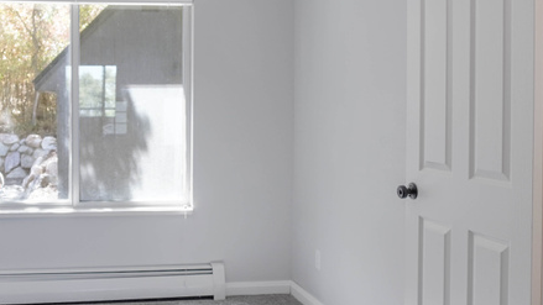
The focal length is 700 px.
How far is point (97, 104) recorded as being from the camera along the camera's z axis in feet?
14.6

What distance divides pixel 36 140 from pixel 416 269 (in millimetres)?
2510

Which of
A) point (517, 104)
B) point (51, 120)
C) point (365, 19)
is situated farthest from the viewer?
point (51, 120)

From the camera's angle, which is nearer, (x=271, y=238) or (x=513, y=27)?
(x=513, y=27)

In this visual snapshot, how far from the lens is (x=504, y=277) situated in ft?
8.28

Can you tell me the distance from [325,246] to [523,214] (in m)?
1.96

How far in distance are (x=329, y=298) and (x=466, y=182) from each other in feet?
5.76

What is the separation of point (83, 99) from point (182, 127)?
0.68 meters

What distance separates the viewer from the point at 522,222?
242cm

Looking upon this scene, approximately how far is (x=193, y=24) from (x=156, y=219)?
129cm

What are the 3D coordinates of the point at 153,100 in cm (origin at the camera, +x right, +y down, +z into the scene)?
(-78, -34, 456)

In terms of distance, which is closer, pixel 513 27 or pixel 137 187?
pixel 513 27

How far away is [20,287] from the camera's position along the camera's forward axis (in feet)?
13.9

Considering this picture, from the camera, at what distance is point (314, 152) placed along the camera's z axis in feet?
14.5

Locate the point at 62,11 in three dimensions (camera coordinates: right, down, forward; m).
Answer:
(-1.34, -0.90, 4.32)

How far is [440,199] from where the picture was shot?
2856 mm

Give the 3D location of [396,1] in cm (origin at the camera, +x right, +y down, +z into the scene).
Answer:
(57, -70, 334)

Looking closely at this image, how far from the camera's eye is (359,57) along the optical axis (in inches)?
148

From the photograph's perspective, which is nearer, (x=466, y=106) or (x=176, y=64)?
(x=466, y=106)

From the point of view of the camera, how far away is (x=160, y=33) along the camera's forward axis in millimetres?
4520

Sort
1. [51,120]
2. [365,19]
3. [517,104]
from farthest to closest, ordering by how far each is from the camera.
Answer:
[51,120]
[365,19]
[517,104]

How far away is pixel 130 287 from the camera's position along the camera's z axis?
4428mm

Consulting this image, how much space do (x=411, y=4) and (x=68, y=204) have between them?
2.54 metres
